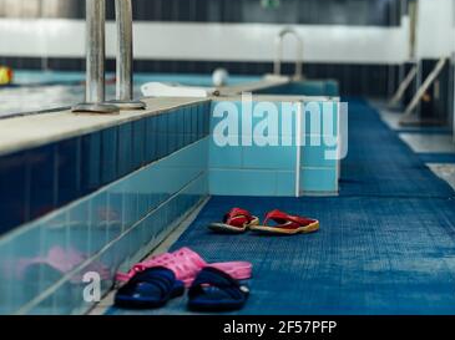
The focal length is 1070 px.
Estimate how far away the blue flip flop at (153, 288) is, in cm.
370.9
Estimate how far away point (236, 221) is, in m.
5.453
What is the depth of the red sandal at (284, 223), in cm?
548.4
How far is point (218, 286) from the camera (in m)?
3.697
